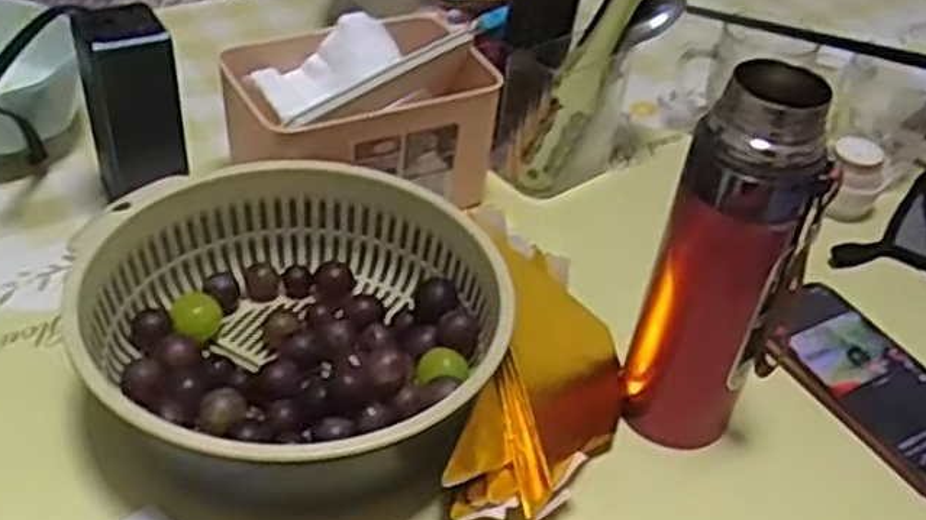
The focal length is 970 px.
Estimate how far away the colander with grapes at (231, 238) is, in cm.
53.6
